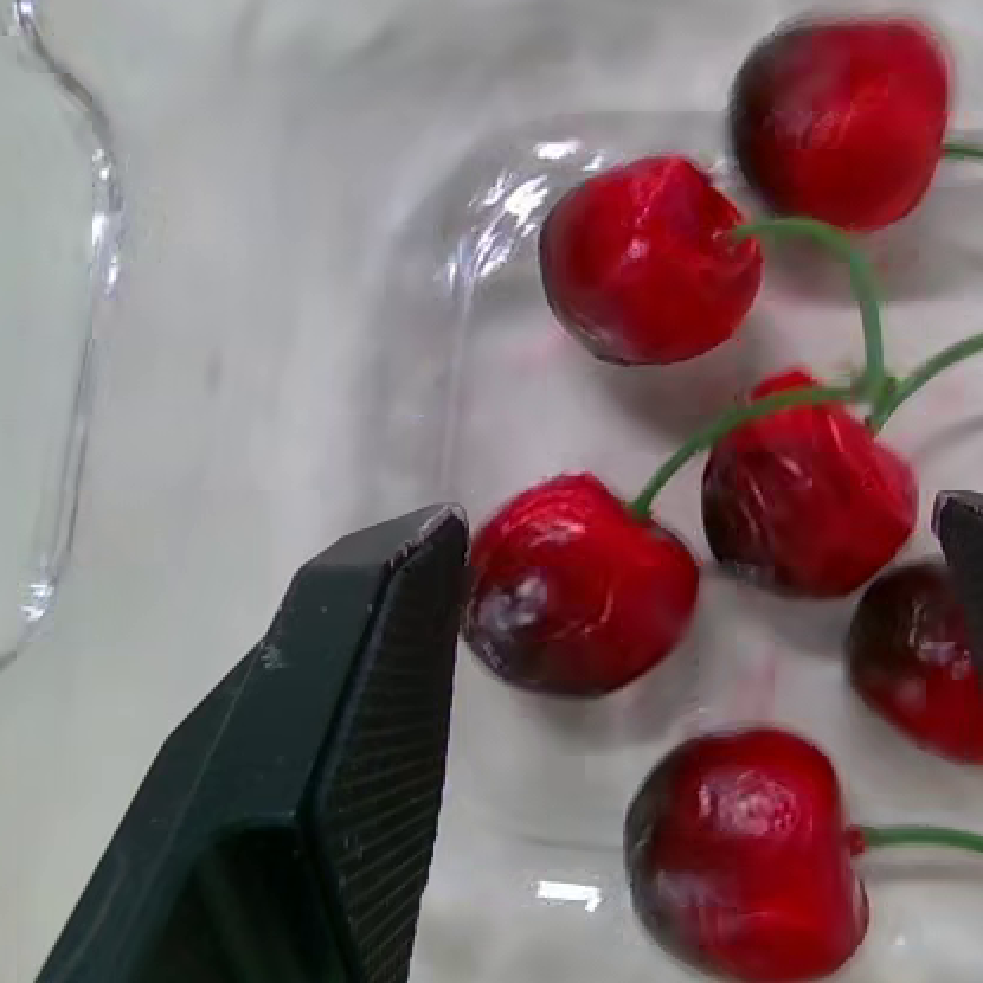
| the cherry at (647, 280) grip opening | 2.9 cm. |
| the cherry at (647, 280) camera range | 12.2 cm. |
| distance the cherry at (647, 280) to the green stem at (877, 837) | 8.4 cm. |
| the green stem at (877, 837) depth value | 13.0 cm. |
